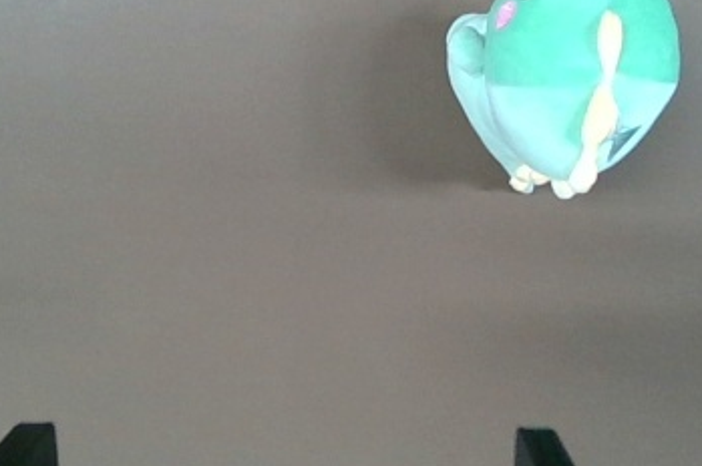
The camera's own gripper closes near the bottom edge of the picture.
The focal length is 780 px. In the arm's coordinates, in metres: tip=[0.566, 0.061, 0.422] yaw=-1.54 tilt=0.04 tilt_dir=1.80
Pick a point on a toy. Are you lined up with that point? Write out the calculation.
Toy: at (562, 75)
Going straight down, the gripper lands at: (348, 173)
Gap right in the image ≈ 0.114 m
Gap up in the image ≈ 0.074 m
Image right, in the arm's axes = (cos(yaw), sin(yaw)) = (cos(-1.54), sin(-1.54)) = (0.031, -1.000)
Image up, in the arm's axes = (-sin(yaw), cos(yaw)) = (1.000, 0.031)
Move = gap right × image right + gap up × image up = 0.114 × (0.031, -1.000) + 0.074 × (1.000, 0.031) = (0.078, -0.112) m
Goal = tip + move = (0.566, 0.061) + (0.078, -0.112) = (0.644, -0.051) m
Distance to move = √(0.078² + (-0.112)²) = 0.136 m
Lined up (within 0.02 m)? 0.136 ≥ 0.02, so no
